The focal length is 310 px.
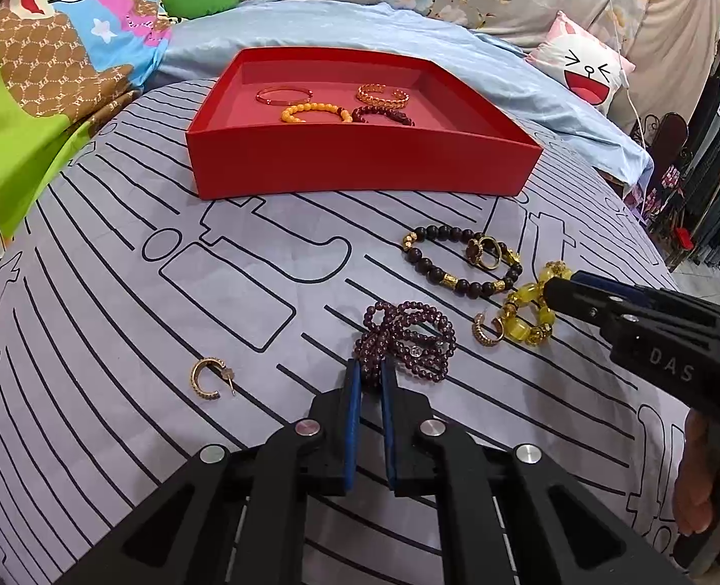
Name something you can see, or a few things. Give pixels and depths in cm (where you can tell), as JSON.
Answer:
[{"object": "gold ring", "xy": [486, 251]}, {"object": "purple bead strand", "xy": [406, 343]}, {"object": "gold chain-link cuff", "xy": [383, 94]}, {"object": "cloth", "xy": [167, 287], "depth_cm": 13.7}, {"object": "dark beaded bracelet", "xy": [463, 262]}, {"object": "thin red bangle", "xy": [285, 94]}]

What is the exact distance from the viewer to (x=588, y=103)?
72.8 centimetres

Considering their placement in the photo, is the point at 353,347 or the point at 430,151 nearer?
the point at 353,347

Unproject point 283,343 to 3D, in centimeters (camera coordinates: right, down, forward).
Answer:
(-3.3, 2.2, 13.2)

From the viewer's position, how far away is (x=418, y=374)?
13.2cm

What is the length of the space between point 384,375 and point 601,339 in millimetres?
160

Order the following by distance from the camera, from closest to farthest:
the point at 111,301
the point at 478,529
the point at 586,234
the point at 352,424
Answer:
1. the point at 478,529
2. the point at 352,424
3. the point at 111,301
4. the point at 586,234

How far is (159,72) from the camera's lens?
13.00 inches

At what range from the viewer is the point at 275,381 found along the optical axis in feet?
0.402

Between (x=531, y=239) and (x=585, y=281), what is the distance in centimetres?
5.9

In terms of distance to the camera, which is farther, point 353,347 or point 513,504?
point 353,347

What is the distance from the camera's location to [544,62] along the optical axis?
0.761 m

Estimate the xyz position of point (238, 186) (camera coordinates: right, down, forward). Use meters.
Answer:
(-0.074, -0.064, 0.172)

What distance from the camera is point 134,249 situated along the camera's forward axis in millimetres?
145

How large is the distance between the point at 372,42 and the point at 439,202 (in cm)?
41.4

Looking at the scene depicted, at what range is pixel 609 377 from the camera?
143 millimetres

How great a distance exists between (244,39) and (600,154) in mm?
732

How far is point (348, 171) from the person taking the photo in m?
0.180
